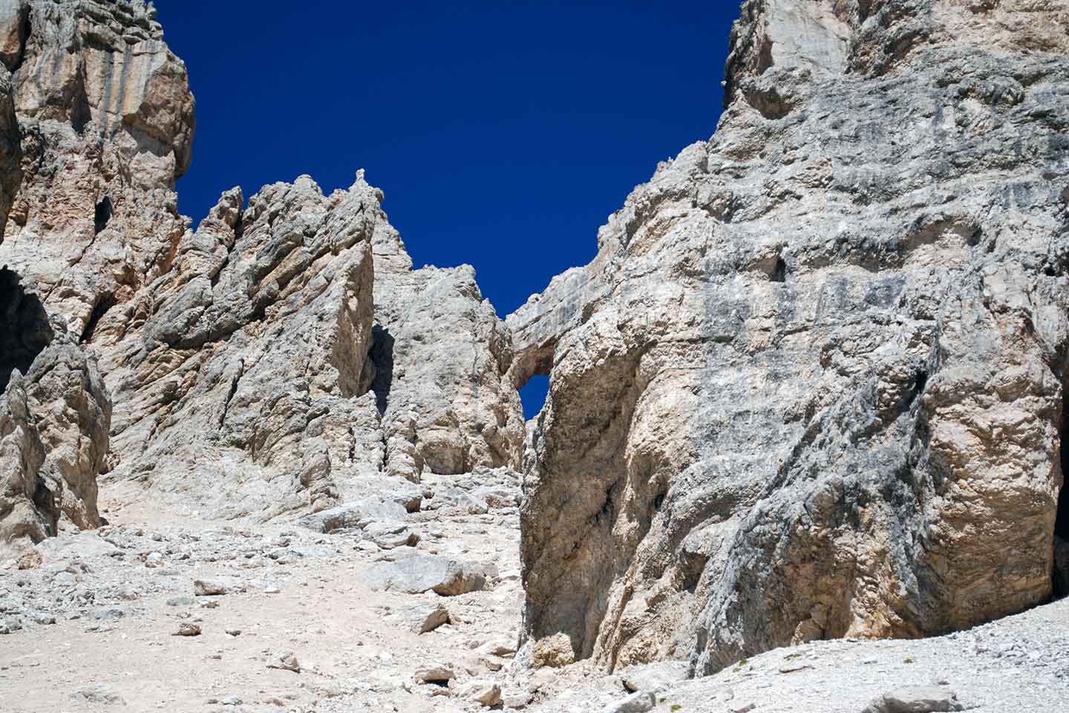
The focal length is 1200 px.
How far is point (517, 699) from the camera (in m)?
13.422
